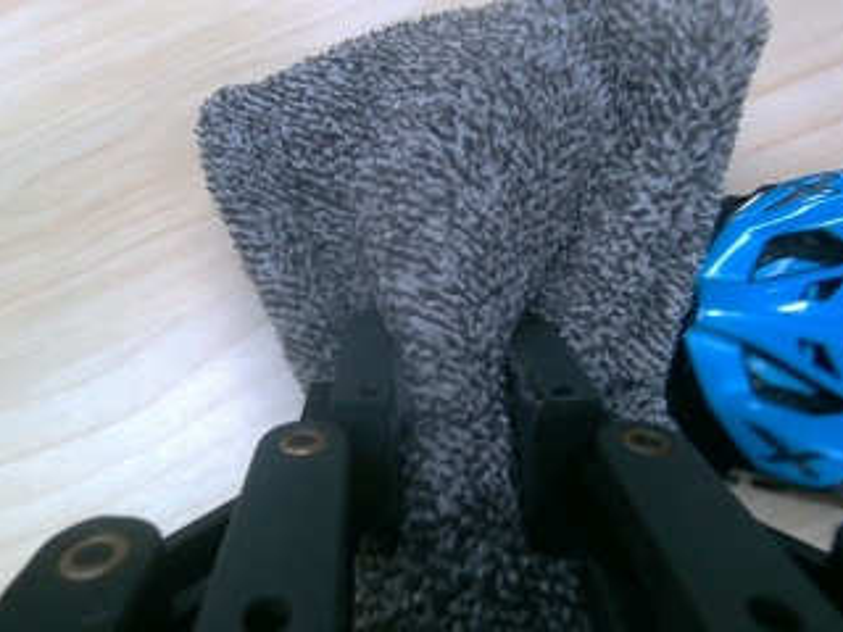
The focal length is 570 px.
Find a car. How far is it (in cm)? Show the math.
Position in the image: (817, 327)
Edges: (814, 175), (814, 488)
Size in pixels = 488 − 175 = 313 px
Physical size ≈ 6.7 cm
Depth = focal length × physical size / size in pixels = 570 × 6.7 / 313 = 12.2 cm
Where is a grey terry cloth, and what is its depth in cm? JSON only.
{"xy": [488, 198], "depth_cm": 8.8}
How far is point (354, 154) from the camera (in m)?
0.098
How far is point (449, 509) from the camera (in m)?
0.078
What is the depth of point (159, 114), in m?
0.152
